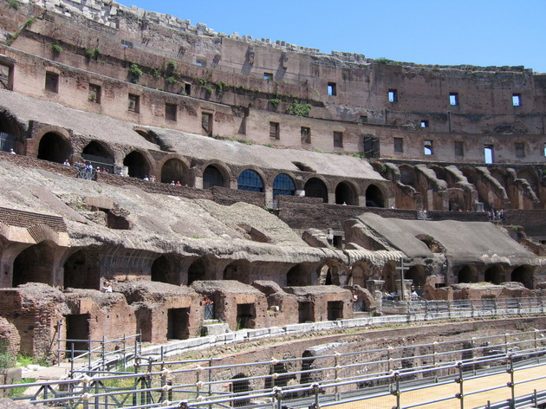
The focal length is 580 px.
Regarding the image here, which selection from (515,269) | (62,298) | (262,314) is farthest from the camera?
(515,269)

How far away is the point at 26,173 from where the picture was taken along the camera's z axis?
2511 centimetres

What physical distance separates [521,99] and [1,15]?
5478 cm

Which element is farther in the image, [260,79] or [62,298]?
[260,79]

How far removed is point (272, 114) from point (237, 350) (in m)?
36.9

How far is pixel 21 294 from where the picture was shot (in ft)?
47.2

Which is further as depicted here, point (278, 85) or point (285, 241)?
point (278, 85)

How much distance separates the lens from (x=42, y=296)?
48.4 ft

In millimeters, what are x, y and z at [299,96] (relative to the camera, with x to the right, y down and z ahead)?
(2682, -10949, 58844)

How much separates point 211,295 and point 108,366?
875cm

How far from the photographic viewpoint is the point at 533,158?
59.5 m

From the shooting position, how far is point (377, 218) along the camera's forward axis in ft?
134

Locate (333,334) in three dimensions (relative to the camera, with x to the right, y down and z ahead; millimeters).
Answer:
(2352, 5059, 22641)

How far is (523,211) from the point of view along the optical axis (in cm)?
4844

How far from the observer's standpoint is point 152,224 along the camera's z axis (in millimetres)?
25281

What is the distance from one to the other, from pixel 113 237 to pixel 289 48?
48.8 m

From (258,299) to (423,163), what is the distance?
123ft

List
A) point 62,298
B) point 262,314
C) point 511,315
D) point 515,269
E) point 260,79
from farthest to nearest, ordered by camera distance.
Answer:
point 260,79 → point 515,269 → point 511,315 → point 262,314 → point 62,298

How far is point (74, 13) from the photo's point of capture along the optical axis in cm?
4903

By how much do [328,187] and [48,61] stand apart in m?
22.5

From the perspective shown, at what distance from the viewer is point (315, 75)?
62.8 m

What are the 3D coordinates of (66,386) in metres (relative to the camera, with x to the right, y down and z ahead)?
(-3.75, 3.29, 10.52)

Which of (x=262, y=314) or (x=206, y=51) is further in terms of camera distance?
(x=206, y=51)
